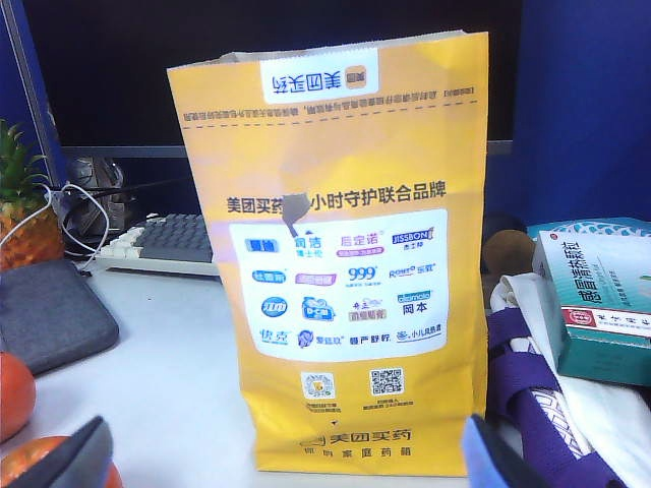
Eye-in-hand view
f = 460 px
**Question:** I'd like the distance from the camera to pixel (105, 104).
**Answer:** roughly 64.1cm

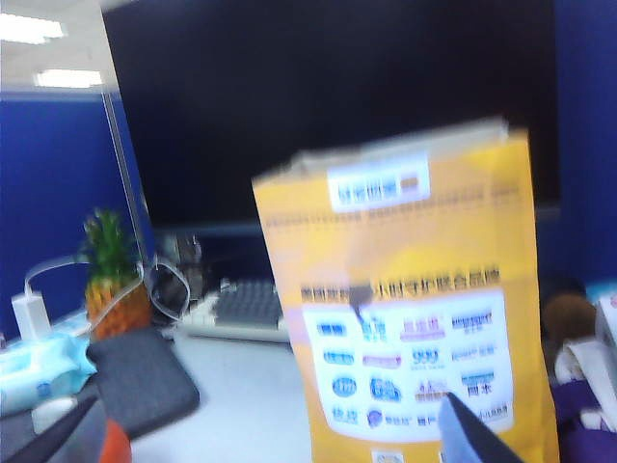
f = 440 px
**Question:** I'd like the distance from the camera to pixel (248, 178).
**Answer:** roughly 66.4cm

